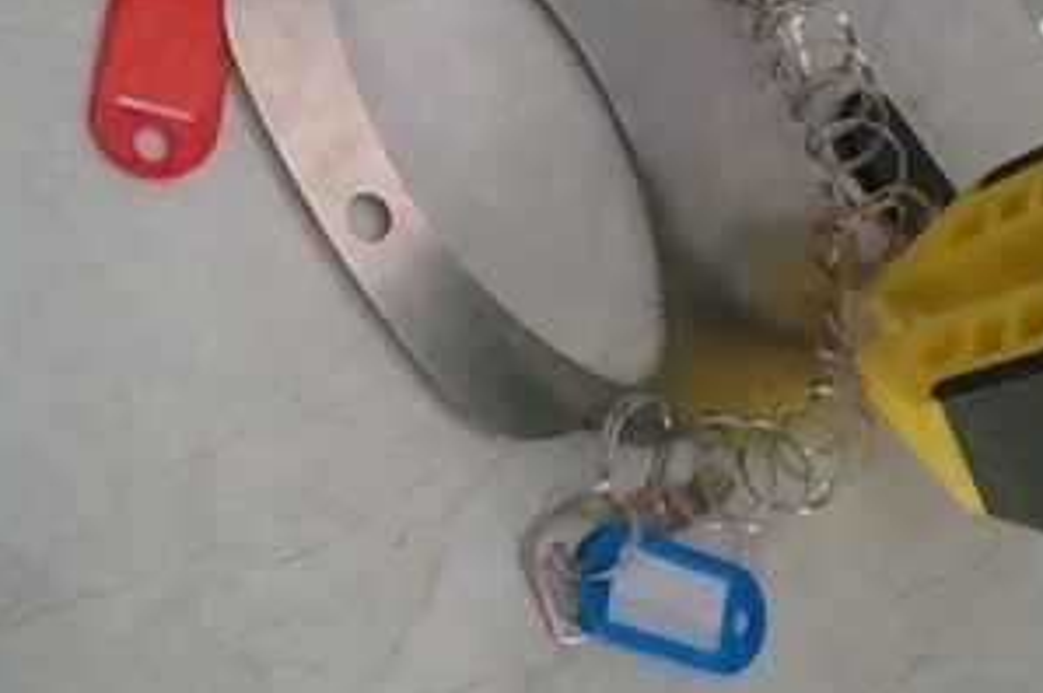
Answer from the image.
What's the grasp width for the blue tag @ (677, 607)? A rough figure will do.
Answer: 2 centimeters
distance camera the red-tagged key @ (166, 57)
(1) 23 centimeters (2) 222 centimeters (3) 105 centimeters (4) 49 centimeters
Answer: 1
